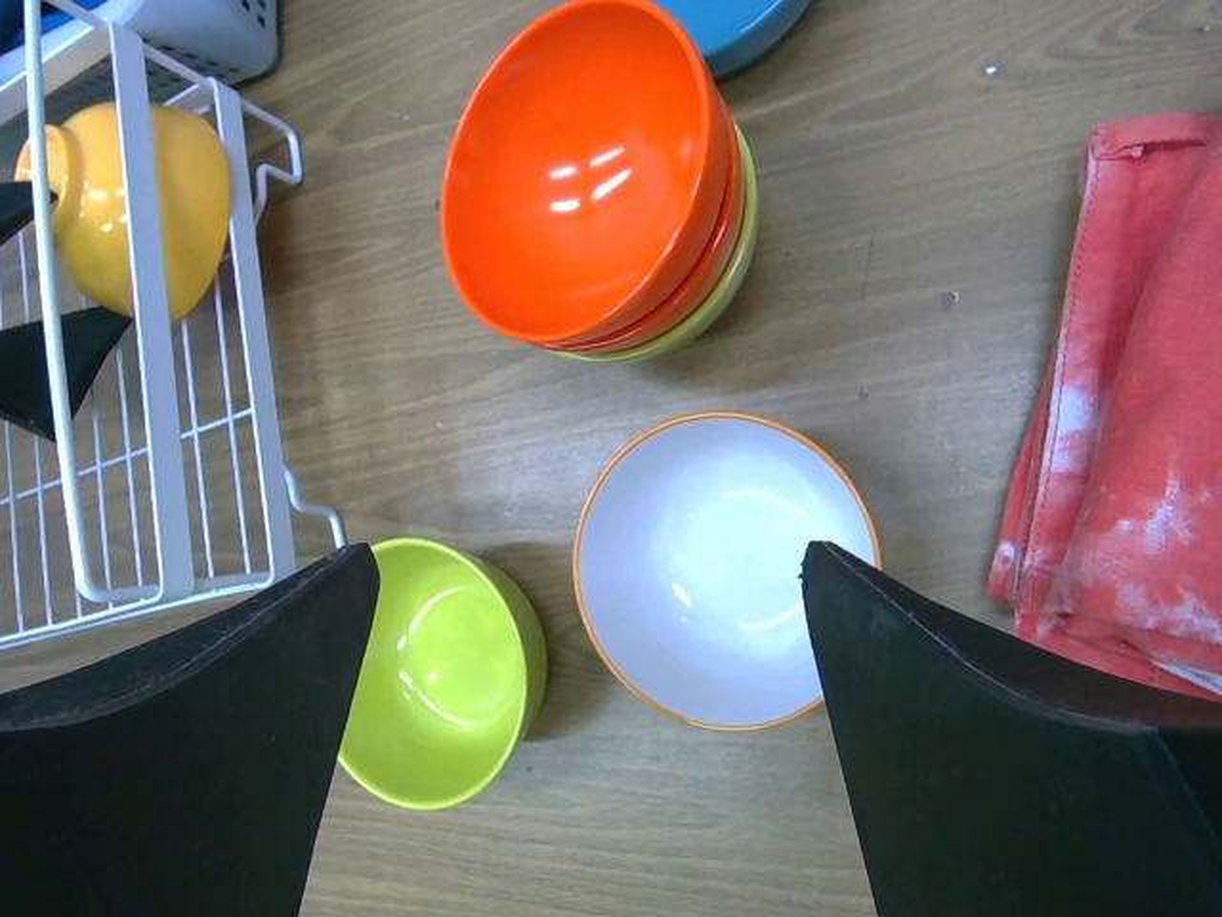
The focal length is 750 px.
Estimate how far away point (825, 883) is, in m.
0.294
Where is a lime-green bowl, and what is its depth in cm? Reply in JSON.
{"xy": [442, 669], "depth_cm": 36.3}
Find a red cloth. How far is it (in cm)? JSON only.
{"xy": [1127, 383], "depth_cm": 21.7}
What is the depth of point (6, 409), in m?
0.377
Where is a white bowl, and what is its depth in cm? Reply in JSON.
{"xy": [726, 570], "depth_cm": 30.8}
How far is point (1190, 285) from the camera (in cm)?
21.0
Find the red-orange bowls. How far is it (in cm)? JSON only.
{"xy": [583, 172], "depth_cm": 26.8}
